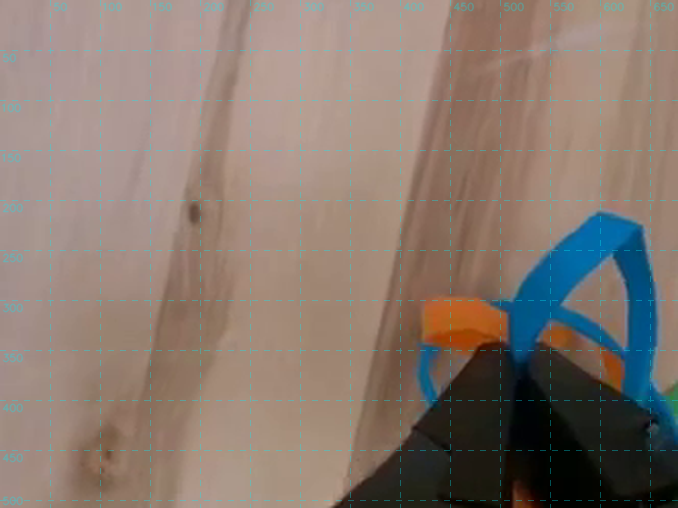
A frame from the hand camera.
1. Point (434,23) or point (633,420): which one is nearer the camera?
Point (633,420).
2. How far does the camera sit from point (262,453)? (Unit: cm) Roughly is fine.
15 cm.
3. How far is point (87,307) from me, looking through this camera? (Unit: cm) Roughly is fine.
15 cm.
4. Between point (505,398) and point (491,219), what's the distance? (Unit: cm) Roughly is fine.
8 cm.
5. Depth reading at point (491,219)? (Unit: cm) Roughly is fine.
15 cm.
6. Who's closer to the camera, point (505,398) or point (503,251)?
Point (505,398).
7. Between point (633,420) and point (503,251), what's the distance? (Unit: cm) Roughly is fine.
9 cm.
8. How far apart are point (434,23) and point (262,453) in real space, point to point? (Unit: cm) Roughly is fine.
10 cm.
